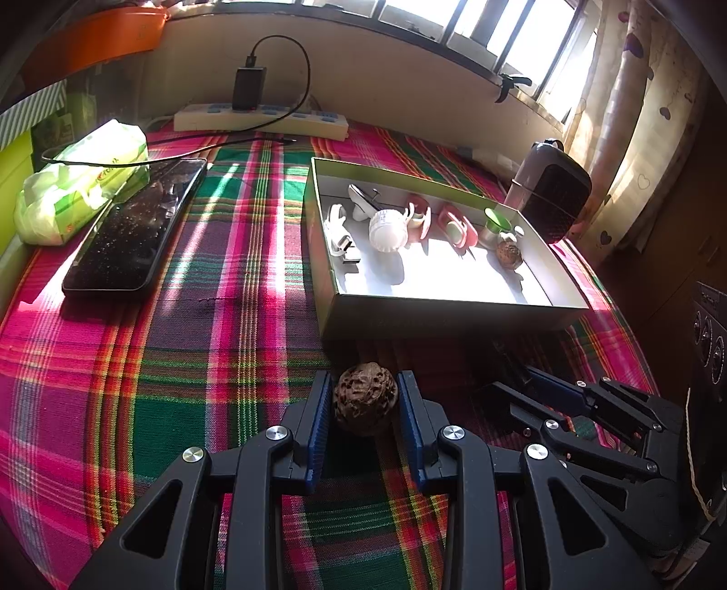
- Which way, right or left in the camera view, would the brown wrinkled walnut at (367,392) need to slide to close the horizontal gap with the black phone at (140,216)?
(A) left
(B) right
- A
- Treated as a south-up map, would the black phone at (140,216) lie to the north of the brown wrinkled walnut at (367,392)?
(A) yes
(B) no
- B
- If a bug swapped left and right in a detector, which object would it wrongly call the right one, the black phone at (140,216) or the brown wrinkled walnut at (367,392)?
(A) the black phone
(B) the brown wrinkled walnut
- A
